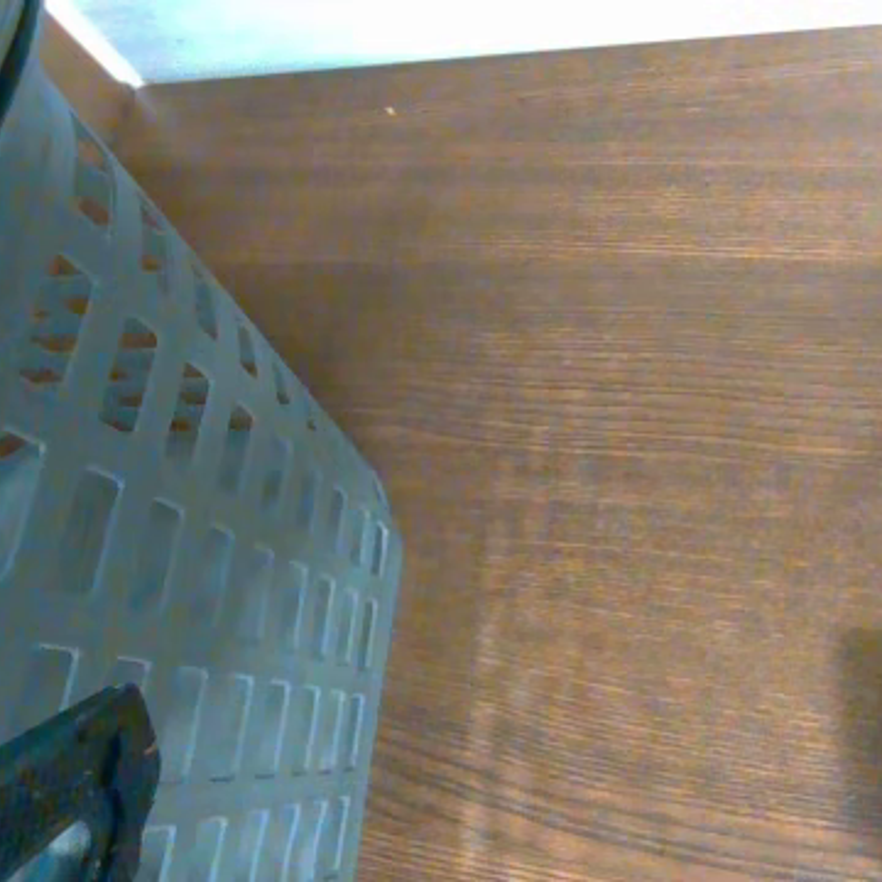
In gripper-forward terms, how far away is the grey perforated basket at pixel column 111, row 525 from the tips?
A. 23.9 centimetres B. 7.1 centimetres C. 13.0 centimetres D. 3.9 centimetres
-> B. 7.1 centimetres
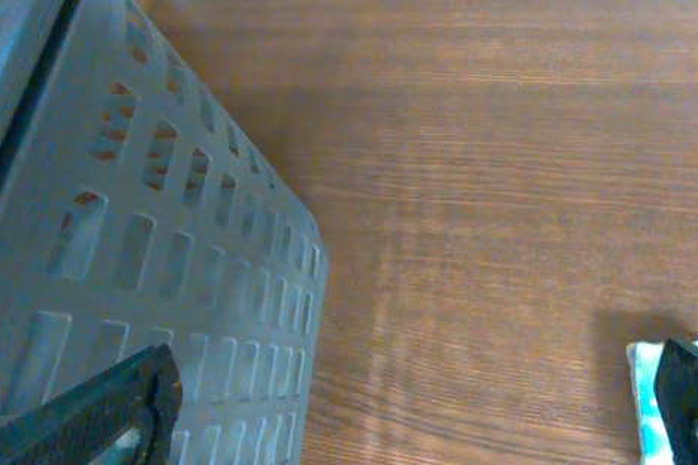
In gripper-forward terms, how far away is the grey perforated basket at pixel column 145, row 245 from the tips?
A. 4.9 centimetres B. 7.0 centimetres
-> B. 7.0 centimetres
